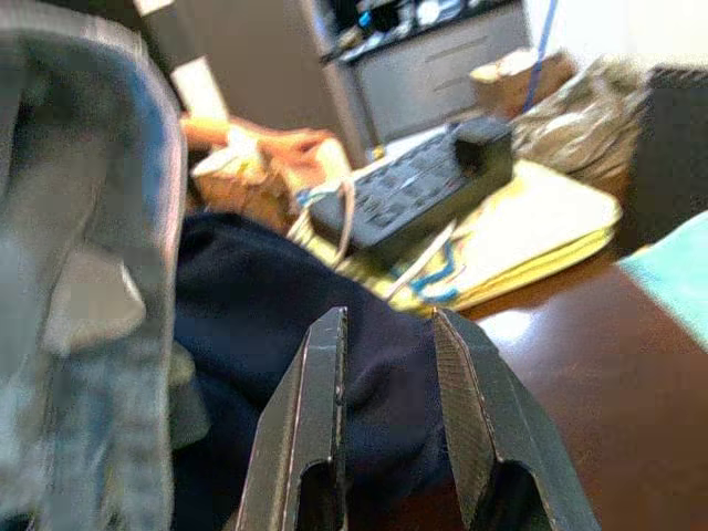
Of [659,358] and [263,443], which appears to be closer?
[263,443]

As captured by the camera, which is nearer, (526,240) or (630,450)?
(630,450)

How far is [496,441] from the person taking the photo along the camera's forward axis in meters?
0.067

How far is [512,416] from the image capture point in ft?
0.235

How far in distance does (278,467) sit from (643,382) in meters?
0.218

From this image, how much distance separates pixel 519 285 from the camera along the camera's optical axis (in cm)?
30.9

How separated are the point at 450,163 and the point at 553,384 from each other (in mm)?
231

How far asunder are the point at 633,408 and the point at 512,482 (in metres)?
0.183

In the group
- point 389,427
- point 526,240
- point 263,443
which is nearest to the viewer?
point 263,443

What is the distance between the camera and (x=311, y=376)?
7.9 cm

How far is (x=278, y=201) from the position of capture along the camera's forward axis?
0.620m

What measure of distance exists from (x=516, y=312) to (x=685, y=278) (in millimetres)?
169

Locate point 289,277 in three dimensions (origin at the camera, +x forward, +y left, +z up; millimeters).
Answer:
(220, 32, -9)

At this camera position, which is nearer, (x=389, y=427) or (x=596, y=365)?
(x=389, y=427)

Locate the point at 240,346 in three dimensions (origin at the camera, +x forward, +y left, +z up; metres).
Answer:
(0.188, 0.048, -0.037)

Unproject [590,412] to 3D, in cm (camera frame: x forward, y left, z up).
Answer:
(21.4, -11.2, -7.3)

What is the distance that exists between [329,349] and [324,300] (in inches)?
5.44

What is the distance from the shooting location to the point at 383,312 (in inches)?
9.09

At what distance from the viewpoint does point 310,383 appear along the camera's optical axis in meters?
0.078

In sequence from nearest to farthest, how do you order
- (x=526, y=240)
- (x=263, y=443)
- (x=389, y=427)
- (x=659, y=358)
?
(x=263, y=443)
(x=389, y=427)
(x=659, y=358)
(x=526, y=240)

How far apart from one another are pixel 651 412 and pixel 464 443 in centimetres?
17.6

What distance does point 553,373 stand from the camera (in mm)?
238

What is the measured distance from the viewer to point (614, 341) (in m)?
0.245
